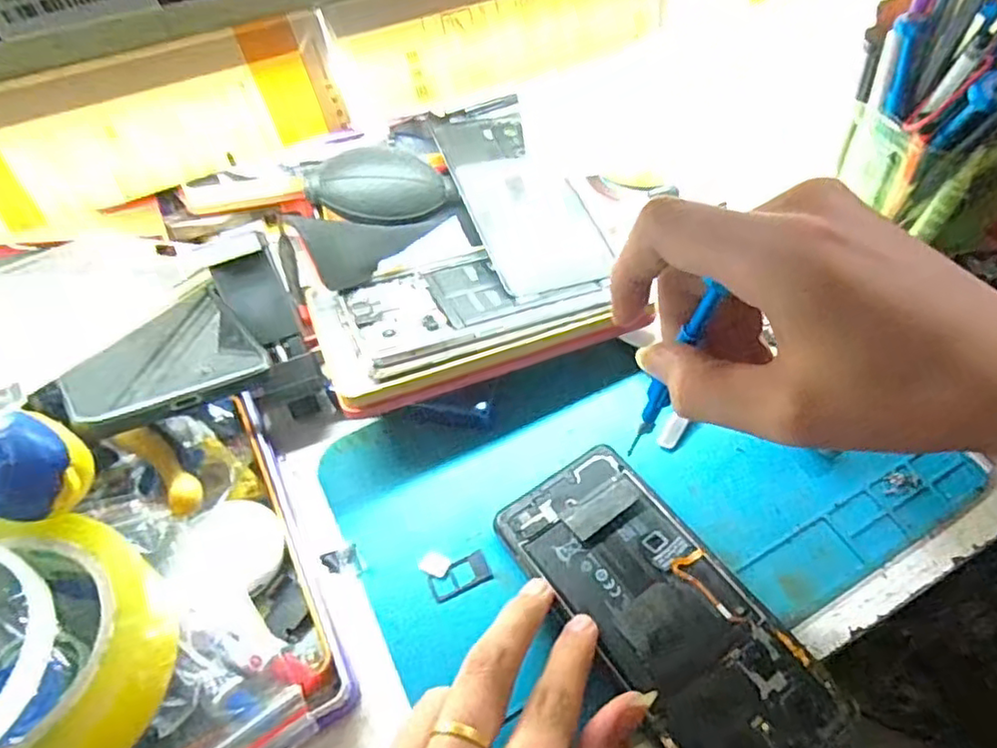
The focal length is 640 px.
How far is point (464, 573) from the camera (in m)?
0.295
